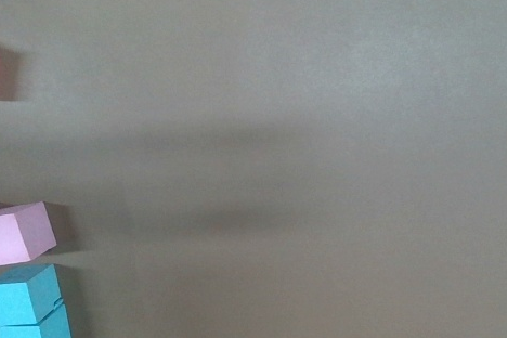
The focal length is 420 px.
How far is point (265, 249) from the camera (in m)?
0.566
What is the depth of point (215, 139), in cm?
53.2
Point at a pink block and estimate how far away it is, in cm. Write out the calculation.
Pixel: (13, 235)
Opposite edges: (5, 209), (22, 261)
Apparent size = √((22 - 5)² + (261 - 209)²) = 55 px
True size ≈ 6.9 cm
Depth = focal length × true size / apparent size = 420 × 6.9 / 55 = 52.7 cm
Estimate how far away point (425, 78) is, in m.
0.505
